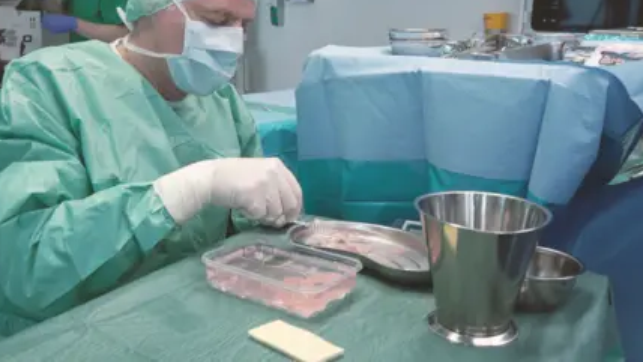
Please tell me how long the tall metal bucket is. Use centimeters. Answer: Roughly 15.7cm at its longest.
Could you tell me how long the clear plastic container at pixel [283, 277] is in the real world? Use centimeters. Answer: Roughly 17.1cm at its longest.
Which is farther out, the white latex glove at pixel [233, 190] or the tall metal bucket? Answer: The white latex glove.
